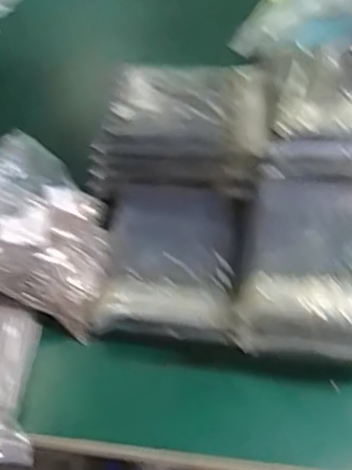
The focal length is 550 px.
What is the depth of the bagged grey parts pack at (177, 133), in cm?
65.0
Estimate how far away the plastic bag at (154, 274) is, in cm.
59.8
